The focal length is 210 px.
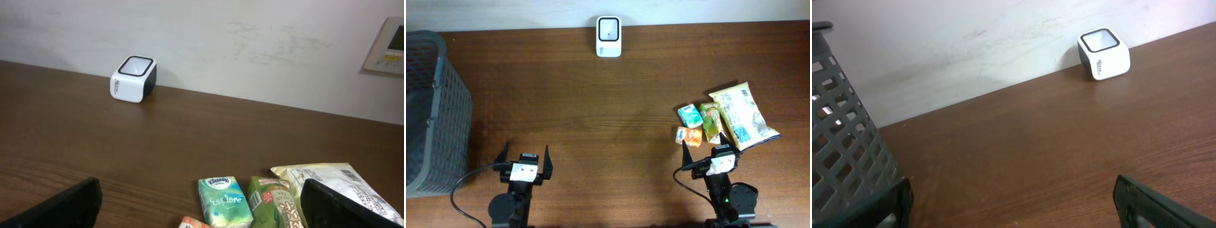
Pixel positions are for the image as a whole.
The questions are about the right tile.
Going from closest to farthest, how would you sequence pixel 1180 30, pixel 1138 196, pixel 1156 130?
pixel 1138 196 → pixel 1156 130 → pixel 1180 30

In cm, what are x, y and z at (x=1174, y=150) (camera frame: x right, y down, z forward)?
(22.1, 4.9, 28.2)

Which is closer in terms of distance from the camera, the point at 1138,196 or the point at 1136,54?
the point at 1138,196

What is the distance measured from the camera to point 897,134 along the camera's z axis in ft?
1.91

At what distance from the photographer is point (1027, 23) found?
55.1cm

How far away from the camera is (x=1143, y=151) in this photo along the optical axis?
294 mm

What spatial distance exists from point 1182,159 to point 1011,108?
1.132 ft

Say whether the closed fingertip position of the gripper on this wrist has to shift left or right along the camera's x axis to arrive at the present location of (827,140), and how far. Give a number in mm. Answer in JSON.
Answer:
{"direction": "left", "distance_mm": 225}

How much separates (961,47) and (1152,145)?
0.50 m

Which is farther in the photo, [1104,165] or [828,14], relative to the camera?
[828,14]

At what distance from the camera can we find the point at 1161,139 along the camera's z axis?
30.2cm

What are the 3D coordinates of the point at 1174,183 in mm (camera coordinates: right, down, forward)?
(191, 82, 244)

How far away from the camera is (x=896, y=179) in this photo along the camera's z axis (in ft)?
1.18

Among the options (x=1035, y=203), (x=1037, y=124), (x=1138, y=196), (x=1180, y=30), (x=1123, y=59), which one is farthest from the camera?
(x=1180, y=30)

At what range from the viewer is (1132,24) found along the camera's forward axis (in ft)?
1.88

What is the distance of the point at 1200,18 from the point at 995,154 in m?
0.69

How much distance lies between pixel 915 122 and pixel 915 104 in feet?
0.20

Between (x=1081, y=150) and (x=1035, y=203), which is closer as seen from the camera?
(x=1035, y=203)

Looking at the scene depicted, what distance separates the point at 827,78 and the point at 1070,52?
54.6 cm

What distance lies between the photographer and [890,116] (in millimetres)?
662

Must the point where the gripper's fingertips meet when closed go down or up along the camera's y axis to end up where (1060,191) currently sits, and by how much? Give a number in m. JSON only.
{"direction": "down", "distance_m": 0.071}

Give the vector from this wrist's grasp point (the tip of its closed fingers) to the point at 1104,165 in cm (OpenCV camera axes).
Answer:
(12.9, 4.0, 19.9)

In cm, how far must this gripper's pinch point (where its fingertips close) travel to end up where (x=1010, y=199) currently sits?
21.6

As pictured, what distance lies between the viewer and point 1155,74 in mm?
455

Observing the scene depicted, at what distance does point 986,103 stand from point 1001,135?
0.17m

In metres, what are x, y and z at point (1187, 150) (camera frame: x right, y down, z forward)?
(0.233, 0.048, 0.275)

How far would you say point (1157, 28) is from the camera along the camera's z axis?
58.3 cm
